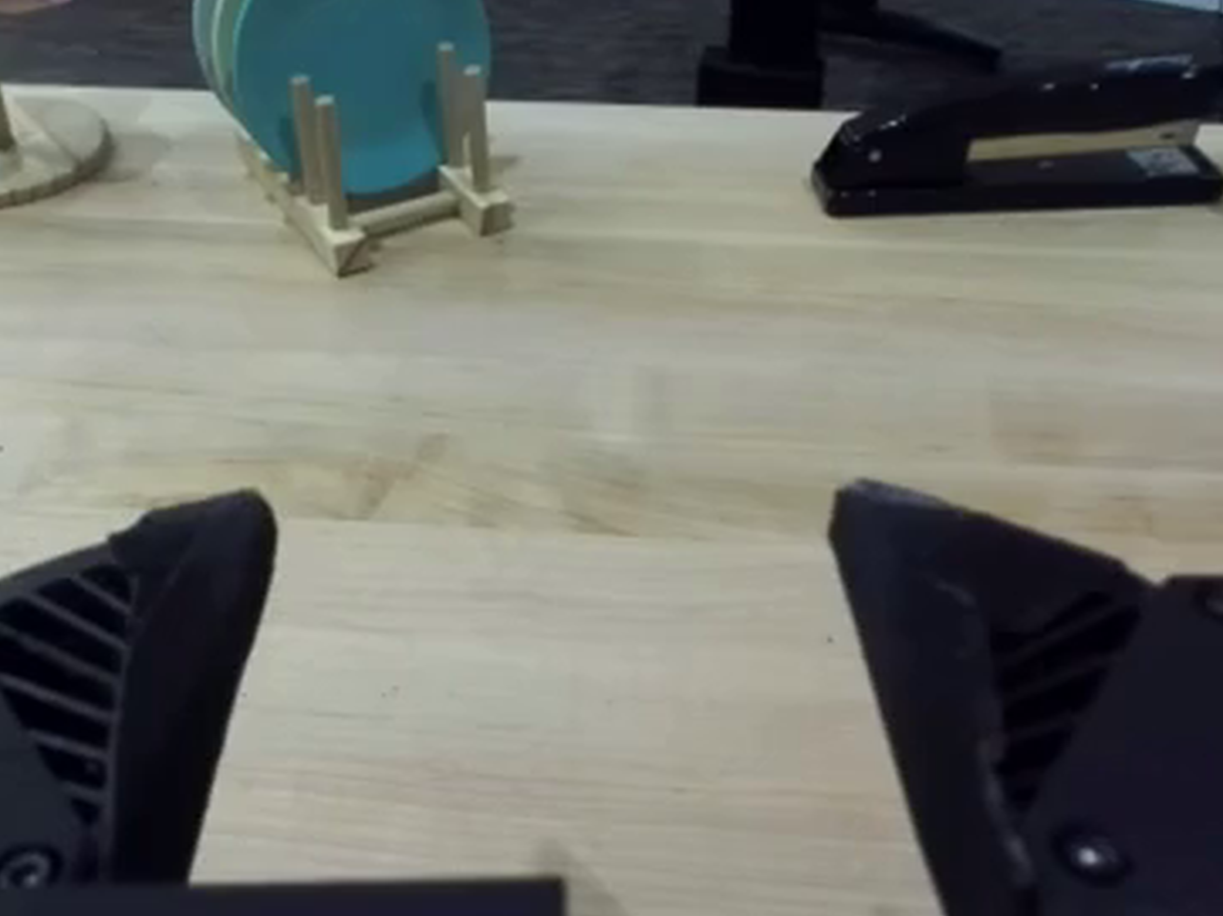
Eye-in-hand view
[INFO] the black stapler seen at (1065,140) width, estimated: 2.2 inches
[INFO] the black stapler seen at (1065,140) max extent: 6.3 inches
